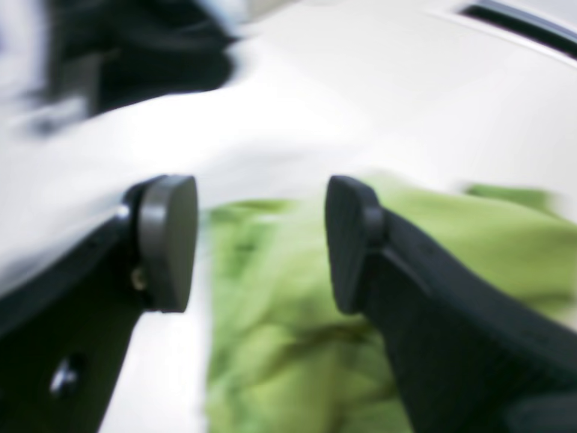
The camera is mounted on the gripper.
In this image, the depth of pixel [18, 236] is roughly 30.5 centimeters.
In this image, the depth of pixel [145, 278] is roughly 8.4 centimeters.
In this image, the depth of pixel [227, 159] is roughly 33.7 centimeters.
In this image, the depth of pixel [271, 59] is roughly 41.9 centimeters.
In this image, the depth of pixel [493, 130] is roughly 32.9 centimeters.
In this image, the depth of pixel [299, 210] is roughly 29.2 centimeters.
